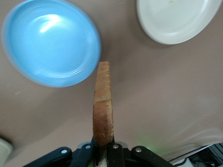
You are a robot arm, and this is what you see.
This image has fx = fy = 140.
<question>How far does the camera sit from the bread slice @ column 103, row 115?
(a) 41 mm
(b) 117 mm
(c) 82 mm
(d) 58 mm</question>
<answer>b</answer>
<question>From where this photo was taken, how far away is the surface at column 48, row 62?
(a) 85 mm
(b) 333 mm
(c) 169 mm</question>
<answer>b</answer>
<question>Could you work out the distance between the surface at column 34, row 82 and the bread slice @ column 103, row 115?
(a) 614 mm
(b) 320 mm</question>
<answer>b</answer>
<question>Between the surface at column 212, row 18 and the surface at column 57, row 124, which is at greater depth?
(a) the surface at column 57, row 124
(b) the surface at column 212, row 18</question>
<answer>a</answer>
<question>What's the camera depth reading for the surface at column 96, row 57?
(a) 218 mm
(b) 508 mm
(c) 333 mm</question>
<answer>c</answer>
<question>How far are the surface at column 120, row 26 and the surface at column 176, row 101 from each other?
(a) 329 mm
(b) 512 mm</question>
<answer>a</answer>
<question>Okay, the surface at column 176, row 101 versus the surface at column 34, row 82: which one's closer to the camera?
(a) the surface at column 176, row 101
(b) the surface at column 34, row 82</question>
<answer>b</answer>
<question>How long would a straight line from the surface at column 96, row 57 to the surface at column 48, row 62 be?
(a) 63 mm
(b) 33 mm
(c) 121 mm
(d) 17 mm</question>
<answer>c</answer>
